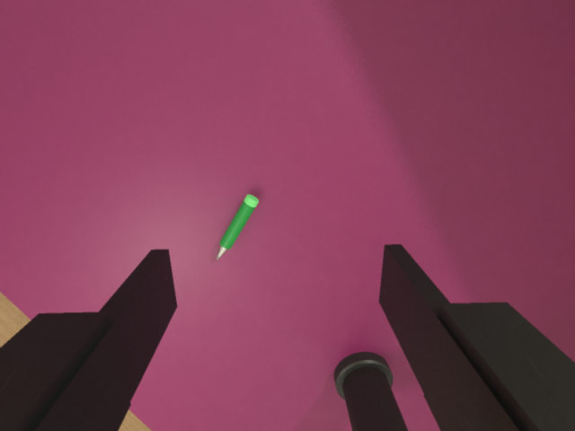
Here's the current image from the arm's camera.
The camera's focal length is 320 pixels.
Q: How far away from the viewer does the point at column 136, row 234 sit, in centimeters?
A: 42.0
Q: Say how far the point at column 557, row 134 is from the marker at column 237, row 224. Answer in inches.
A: 16.2
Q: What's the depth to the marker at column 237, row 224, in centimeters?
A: 40.3
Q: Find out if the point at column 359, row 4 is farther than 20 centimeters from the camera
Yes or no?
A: Yes.
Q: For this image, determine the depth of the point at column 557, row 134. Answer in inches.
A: 15.7
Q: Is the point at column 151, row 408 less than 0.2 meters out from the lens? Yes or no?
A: No.
